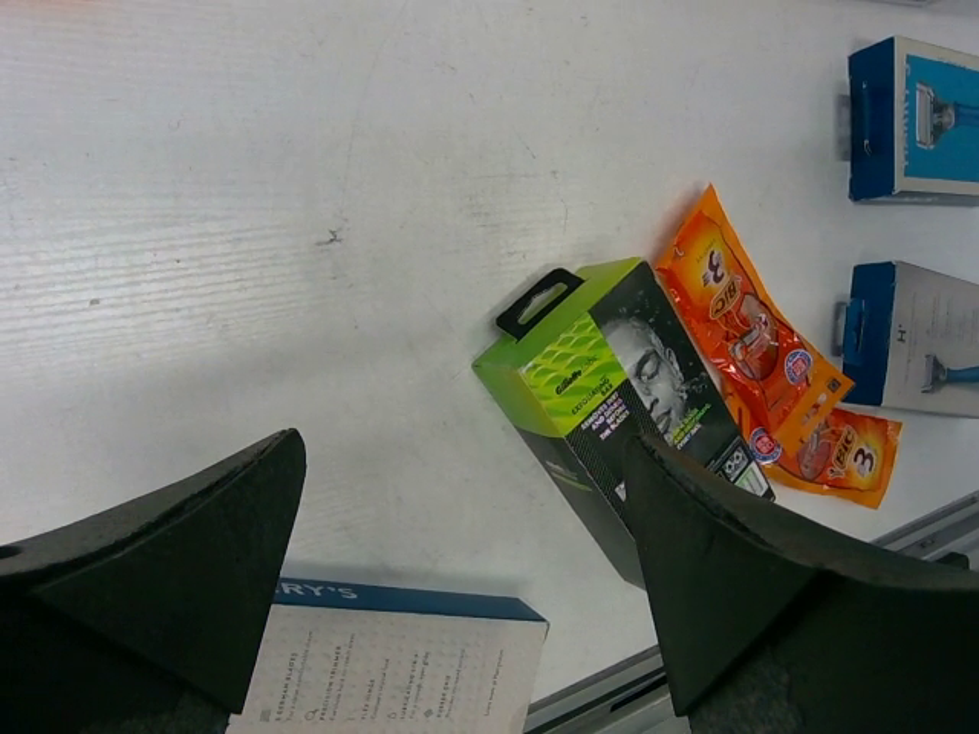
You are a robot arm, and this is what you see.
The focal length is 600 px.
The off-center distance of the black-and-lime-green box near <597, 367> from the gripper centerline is 2.3 inches to the right.
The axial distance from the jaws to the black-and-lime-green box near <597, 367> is 4.6 inches.
